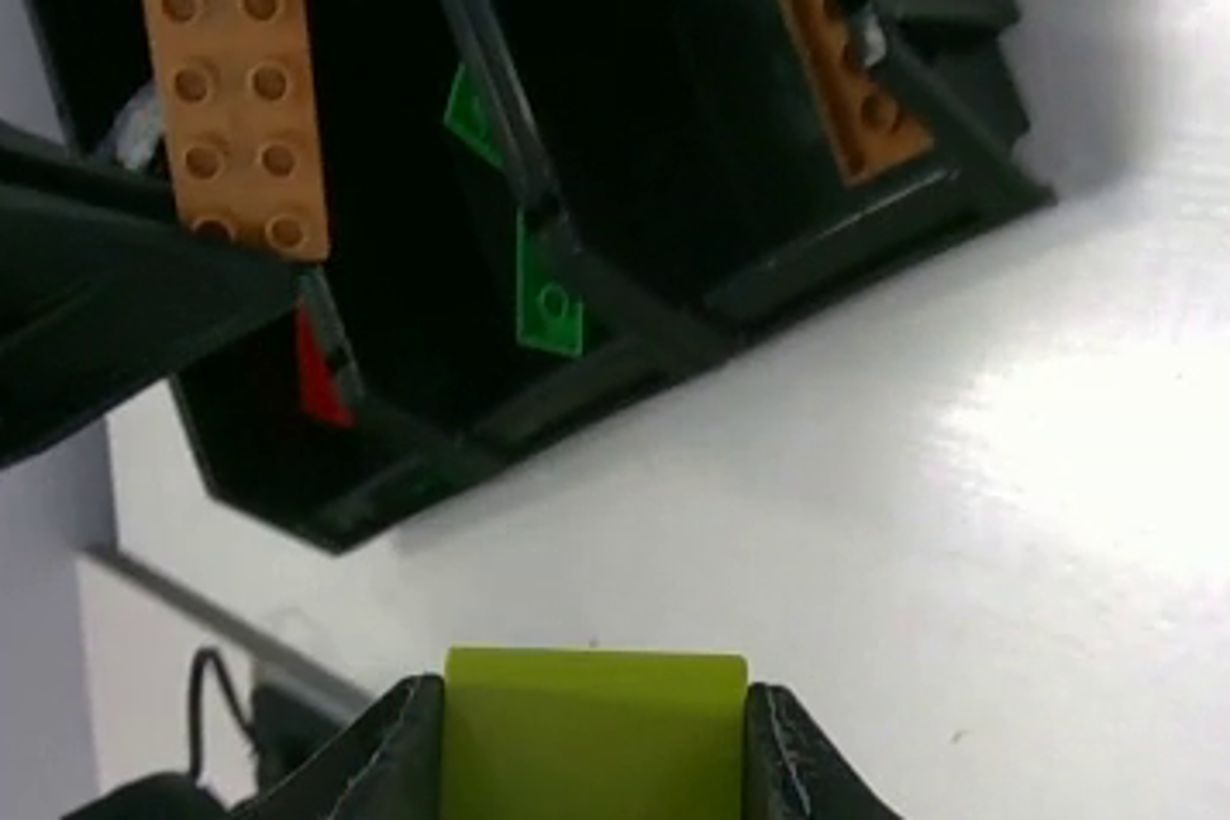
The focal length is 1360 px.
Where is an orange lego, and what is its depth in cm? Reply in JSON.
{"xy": [222, 15], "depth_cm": 27.7}
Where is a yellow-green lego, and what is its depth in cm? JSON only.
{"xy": [566, 742], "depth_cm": 13.9}
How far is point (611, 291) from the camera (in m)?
0.39
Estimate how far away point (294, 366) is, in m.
0.58
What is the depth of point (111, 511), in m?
0.84
